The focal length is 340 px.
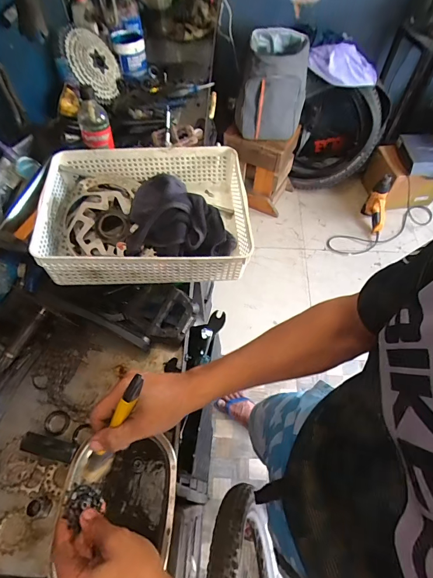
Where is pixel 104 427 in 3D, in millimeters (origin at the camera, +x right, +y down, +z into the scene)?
(-131, 161, 399)

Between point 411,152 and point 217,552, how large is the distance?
196.5 cm

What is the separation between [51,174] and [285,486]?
2.014 feet

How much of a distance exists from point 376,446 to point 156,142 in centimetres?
81.1

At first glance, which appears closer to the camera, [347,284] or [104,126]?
[104,126]

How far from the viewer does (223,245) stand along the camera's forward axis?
23.00 inches

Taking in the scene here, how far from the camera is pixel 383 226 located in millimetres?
1786

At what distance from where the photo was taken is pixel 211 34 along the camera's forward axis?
1.175 metres

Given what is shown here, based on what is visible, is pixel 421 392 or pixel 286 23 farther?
pixel 286 23

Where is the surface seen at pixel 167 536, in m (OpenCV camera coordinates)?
(-0.064, 0.327, 0.451)

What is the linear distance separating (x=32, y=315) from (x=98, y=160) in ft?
1.024

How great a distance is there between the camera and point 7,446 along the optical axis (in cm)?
52.3

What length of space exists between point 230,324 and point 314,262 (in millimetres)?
555

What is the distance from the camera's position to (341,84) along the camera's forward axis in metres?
1.574

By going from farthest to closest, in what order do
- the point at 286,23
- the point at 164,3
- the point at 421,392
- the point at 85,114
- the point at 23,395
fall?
the point at 286,23
the point at 164,3
the point at 85,114
the point at 23,395
the point at 421,392

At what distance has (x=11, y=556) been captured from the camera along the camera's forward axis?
0.456 meters

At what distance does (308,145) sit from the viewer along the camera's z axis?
1.961 meters

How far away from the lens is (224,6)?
49.24 inches

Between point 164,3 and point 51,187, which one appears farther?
point 164,3

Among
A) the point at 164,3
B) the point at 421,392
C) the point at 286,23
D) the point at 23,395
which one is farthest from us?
the point at 286,23

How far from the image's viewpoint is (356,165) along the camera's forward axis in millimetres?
1774

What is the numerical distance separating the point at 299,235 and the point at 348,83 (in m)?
0.711

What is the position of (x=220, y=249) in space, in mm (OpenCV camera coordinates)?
(6, -68, 579)
